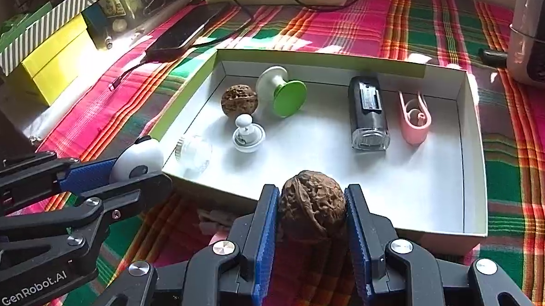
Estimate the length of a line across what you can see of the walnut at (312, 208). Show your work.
True size ≈ 2.9 cm
Opposite edges: (312, 171), (312, 244)
Apparent size = 244 − 171 = 73 px
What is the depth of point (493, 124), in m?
0.215
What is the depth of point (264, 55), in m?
0.263
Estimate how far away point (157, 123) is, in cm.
20.6
